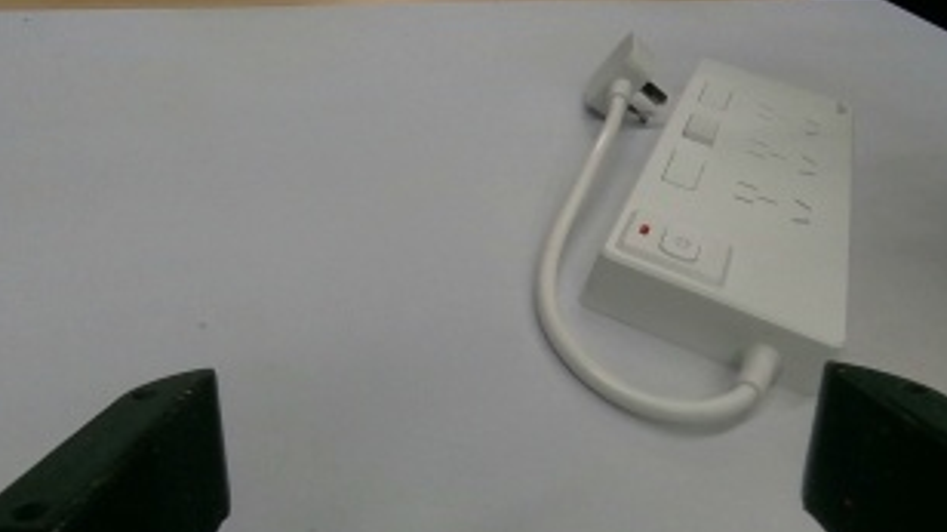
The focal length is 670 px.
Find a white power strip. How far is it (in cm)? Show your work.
Position in the image: (721, 272)
Edges: (642, 176), (848, 258)
Size in the image = √((848 − 642)² + (258 − 176)²) = 222 px
Actual size ≈ 8.4 cm
Distance from the camera = focal length × actual size ÷ size in the image = 670 × 8.4 ÷ 222 = 25.4 cm
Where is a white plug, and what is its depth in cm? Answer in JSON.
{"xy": [628, 66], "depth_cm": 33.2}
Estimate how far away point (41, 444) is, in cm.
17.7
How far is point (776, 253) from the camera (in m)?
0.247
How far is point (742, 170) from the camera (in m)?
0.287
